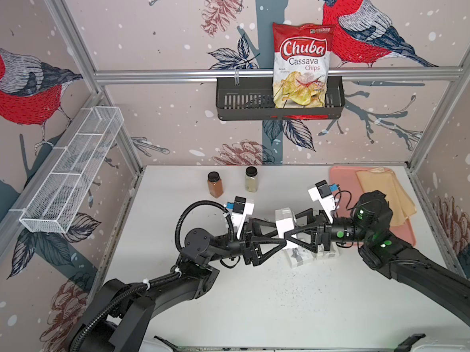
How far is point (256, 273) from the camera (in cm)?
91.4
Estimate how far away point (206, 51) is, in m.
0.914
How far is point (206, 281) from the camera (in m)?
0.656
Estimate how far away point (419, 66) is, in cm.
94.7
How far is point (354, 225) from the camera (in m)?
0.645
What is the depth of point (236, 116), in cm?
92.7
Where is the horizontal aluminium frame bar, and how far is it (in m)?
(101, 75), 0.937 m
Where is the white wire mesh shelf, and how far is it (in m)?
(59, 190), 0.744 m
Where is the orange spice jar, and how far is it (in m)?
(216, 187), 1.095 m
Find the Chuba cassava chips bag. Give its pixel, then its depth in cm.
(301, 51), 84.0 cm
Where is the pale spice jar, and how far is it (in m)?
(251, 178), 1.087 m
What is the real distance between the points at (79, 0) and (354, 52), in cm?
81.0
